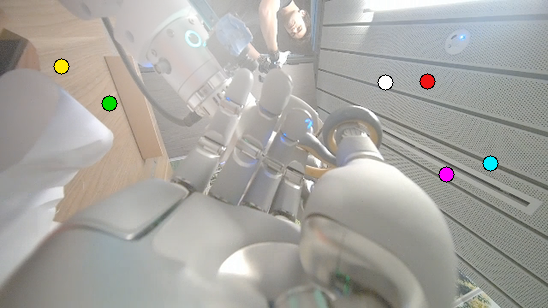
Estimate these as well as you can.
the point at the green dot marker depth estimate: 41.6 centimetres
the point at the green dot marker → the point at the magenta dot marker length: 164.3 centimetres
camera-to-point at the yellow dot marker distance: 28.9 centimetres
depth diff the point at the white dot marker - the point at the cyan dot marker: 46.3 centimetres
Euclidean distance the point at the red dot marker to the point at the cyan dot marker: 55.4 centimetres
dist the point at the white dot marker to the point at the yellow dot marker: 170.1 centimetres
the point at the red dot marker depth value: 120.6 centimetres
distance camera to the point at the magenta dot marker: 120.2 centimetres
